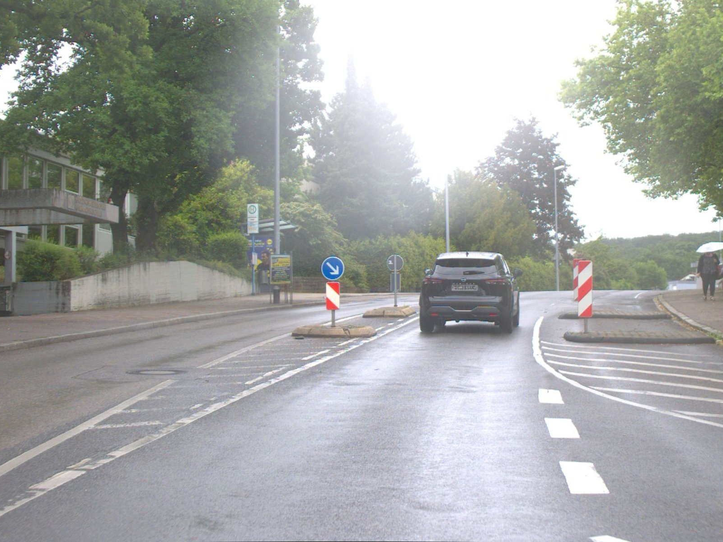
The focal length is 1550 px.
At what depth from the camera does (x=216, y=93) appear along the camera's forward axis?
43.8 m

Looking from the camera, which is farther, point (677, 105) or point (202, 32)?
point (677, 105)

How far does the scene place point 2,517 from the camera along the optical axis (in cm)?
888

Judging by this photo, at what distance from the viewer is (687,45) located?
180ft

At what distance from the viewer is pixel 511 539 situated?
862 cm

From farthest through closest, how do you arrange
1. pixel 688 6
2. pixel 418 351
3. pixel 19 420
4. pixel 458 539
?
1. pixel 688 6
2. pixel 418 351
3. pixel 19 420
4. pixel 458 539

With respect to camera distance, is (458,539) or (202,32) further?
(202,32)

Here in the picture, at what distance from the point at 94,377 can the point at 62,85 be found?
90.8 ft

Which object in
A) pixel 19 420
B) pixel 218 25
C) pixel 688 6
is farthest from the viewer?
pixel 688 6

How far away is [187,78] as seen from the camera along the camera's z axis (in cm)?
4396

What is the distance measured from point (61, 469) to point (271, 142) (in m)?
40.3

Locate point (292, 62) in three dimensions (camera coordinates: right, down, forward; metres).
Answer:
(-1.96, -5.89, 43.97)

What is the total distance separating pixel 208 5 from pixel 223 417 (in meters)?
30.3

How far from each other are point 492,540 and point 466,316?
21033mm

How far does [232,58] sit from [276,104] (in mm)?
5446

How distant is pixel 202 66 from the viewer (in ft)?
143

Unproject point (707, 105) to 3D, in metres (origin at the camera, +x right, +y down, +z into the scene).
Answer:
(11.65, -5.56, 52.35)

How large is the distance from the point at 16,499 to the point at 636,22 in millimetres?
50668

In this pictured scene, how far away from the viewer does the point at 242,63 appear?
46011mm

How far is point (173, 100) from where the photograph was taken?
1660 inches

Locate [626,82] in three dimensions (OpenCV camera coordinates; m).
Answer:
(9.83, -6.95, 57.52)

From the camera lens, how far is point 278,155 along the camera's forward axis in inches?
2142

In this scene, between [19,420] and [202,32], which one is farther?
[202,32]
